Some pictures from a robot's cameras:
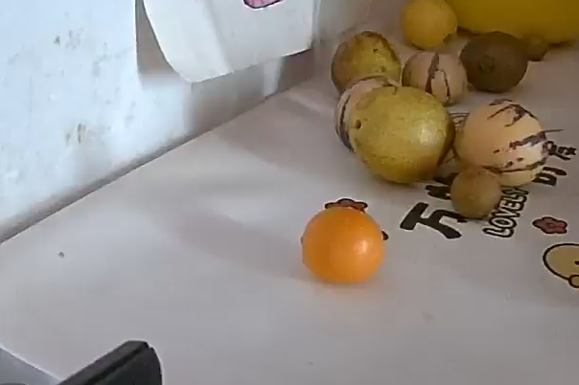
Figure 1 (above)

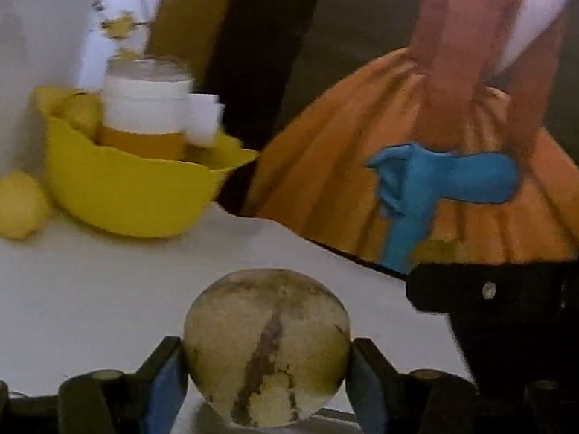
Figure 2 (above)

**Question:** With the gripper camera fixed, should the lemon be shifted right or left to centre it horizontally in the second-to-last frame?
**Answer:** left

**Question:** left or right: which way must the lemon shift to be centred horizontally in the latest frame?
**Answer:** right

